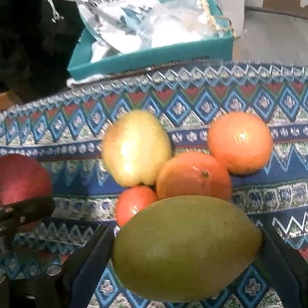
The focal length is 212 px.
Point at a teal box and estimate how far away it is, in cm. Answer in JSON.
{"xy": [154, 53], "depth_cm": 36.1}
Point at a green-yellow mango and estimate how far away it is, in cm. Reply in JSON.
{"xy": [186, 248], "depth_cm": 8.9}
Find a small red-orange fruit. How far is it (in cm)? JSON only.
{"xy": [135, 202], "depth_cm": 18.2}
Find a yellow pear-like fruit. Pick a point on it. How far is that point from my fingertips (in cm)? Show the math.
Where the fingertips would meet: pixel (187, 230), depth ≈ 12.9 cm
Yellow pear-like fruit: pixel (136, 147), depth ≈ 18.6 cm
Ahead = object depth - fingertip depth = 18.6 - 12.9 = 5.7 cm
Right of the fingertips ≈ -4.5 cm
Down from the fingertips ≈ -5.9 cm
Total distance = sqrt(ahead^2 + right^2 + down^2) = sqrt(5.7^2 + (-4.5)^2 + (-5.9)^2) = 9.4 cm
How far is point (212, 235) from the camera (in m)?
0.092
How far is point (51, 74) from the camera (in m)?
0.574
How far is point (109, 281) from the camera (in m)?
0.185
